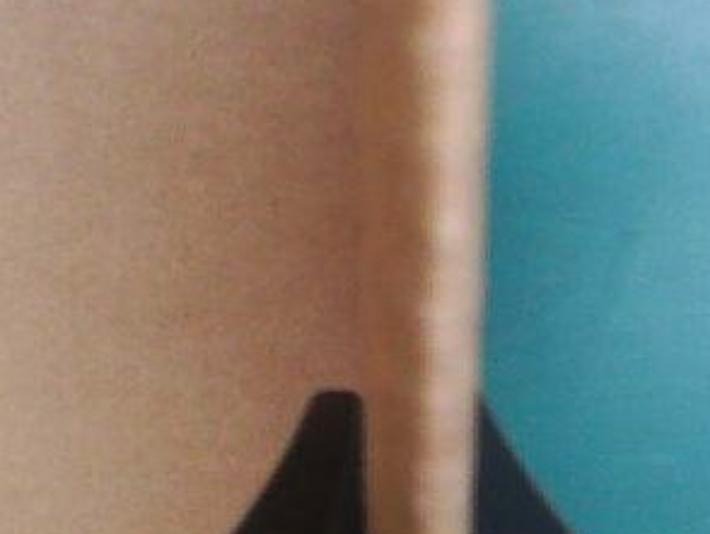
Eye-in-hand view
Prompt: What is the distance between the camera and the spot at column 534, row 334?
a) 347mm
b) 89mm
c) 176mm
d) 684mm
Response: c

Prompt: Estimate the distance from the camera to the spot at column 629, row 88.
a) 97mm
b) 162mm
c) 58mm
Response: b

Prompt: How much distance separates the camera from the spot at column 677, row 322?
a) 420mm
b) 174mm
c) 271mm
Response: b

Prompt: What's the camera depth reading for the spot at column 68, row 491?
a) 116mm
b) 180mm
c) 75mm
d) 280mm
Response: b

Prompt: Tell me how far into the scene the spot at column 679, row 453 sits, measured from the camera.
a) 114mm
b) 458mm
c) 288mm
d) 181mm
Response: d

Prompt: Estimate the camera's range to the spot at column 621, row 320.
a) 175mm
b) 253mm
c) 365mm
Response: a

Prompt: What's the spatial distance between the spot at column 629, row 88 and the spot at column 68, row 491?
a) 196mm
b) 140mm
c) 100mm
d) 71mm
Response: c

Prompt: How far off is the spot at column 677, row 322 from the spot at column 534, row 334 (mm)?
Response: 21mm

